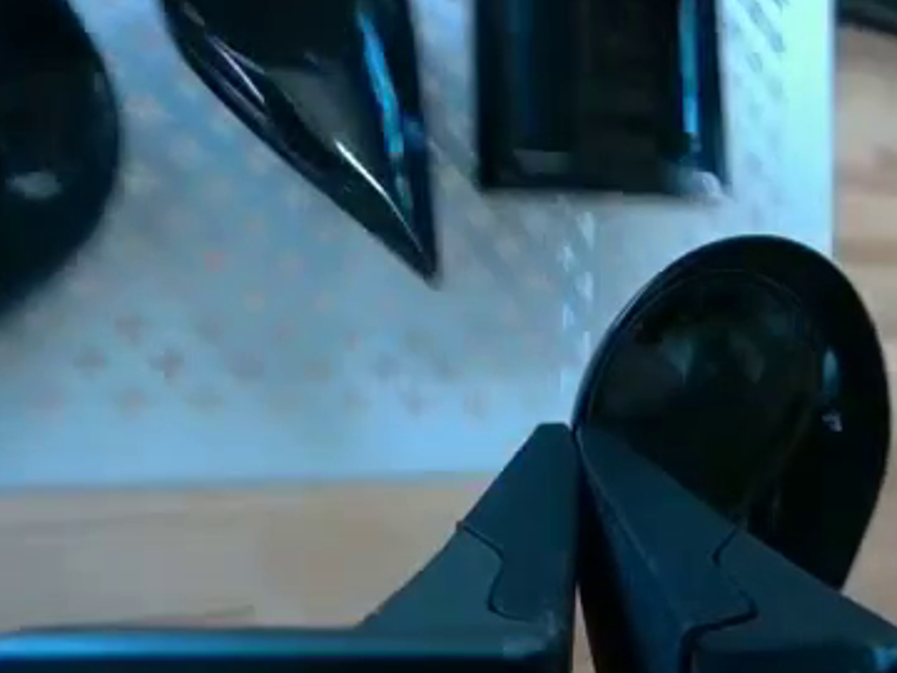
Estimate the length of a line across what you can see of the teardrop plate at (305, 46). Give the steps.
Real span ≈ 4.6 cm
Edge pixels: (213, 90), (414, 56)
Span in the image = √((414 - 213)² + (90 - 56)²) = 204 px
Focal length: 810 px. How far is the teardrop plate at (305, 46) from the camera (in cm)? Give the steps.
Depth = focal length · real span / span in the image = 810 · 4.6 / 204 = 18.3 cm
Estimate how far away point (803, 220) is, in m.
0.25
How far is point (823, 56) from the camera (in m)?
0.26
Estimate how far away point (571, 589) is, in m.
0.07
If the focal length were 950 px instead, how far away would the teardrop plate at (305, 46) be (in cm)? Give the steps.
Depth = focal length · real span / span in the image = 950 · 4.6 / 204 = 21.4 cm
